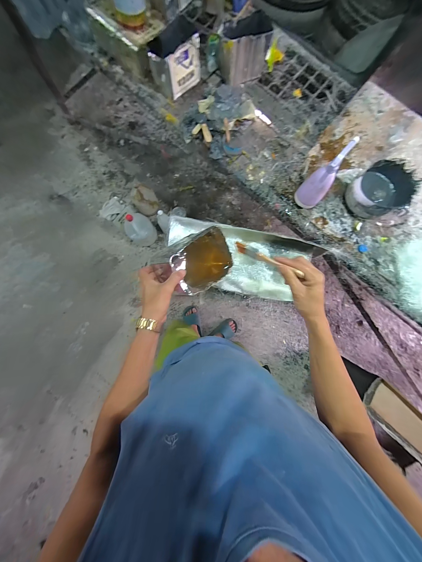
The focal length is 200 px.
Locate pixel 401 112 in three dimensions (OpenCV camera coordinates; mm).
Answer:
(705, -626, 735)

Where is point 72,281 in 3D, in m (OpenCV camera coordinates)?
(-0.976, 0.007, 1.403)

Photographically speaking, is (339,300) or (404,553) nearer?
(404,553)

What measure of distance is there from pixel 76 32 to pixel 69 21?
0.112 feet

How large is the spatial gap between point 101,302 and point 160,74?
128.3 cm

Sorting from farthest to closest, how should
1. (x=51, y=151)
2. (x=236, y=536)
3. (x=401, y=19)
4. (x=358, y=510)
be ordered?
(x=51, y=151), (x=401, y=19), (x=358, y=510), (x=236, y=536)

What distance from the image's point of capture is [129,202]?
146.7cm

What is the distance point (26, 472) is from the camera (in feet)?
4.03

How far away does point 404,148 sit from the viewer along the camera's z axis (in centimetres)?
73.3

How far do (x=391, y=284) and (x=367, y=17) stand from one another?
5.020ft

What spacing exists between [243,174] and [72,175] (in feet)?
4.66

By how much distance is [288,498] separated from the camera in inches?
7.11

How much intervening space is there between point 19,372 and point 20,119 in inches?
72.87

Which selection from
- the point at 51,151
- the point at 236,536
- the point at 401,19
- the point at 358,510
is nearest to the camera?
the point at 236,536

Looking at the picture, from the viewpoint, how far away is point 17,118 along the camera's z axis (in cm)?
149.1

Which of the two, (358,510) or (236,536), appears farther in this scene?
(358,510)

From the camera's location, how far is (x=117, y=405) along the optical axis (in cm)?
33.3

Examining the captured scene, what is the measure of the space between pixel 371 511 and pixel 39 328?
1.76m

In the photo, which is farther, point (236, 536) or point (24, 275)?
point (24, 275)

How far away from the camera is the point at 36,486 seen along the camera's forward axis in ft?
4.03

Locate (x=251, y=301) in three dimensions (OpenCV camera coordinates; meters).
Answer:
(0.284, 0.146, 1.401)

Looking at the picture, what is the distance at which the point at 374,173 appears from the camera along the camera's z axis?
682mm

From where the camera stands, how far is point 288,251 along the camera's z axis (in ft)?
1.79
